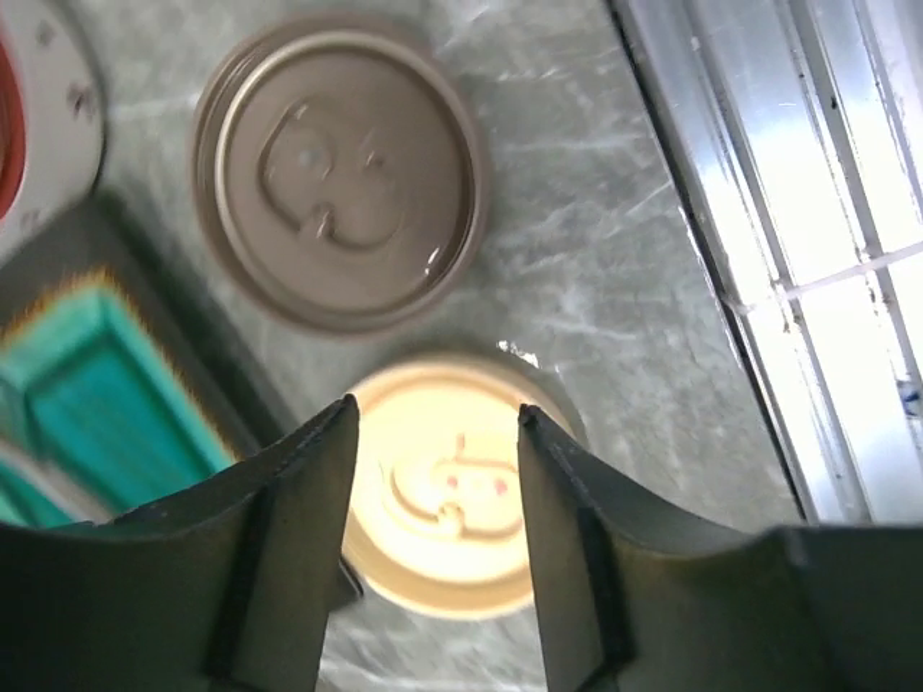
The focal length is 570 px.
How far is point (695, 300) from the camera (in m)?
0.210
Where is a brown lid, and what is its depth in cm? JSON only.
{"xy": [341, 165], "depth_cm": 21.7}
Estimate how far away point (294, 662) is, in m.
0.093
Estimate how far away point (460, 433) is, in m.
0.237
